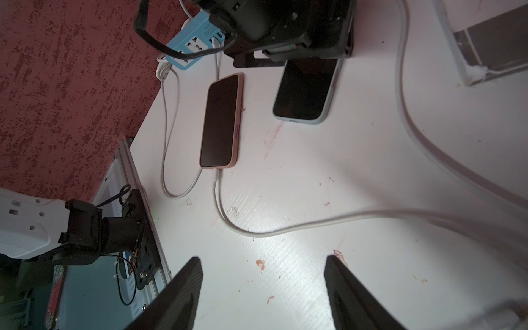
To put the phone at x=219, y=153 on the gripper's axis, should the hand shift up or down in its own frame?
Down.
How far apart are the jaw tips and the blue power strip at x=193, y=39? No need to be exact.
~409 mm.
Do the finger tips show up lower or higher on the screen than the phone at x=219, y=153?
Lower.
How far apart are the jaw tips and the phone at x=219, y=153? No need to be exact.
~218 mm.
